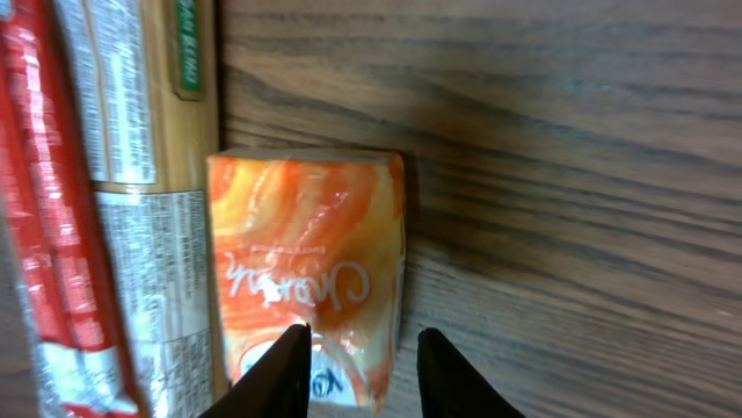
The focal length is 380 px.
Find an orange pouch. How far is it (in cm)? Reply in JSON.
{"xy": [307, 203], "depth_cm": 9.6}
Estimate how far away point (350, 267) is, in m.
0.099
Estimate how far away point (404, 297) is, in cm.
12.4
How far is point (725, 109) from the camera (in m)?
0.091
